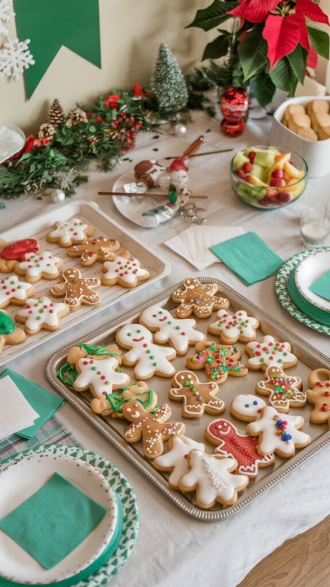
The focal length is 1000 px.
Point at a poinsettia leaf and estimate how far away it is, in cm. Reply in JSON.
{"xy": [252, 53], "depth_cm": 213.0}
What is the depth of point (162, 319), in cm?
183.9
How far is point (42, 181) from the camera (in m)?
2.109
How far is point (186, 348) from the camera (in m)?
1.805
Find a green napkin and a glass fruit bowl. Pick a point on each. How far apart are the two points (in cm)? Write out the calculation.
Green napkin: pixel (248, 258), depth: about 199.5 cm
Glass fruit bowl: pixel (268, 176), depth: about 207.5 cm
Offset across the image: about 17.7 cm
Depth offset = 207.5 - 199.5 = 8.0 cm
Distance = sqrt(offset across the image^2 + depth offset^2) = sqrt(17.7^2 + 8.0^2) = 19.4 cm
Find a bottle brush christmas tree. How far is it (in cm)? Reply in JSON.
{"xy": [169, 82], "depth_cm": 222.8}
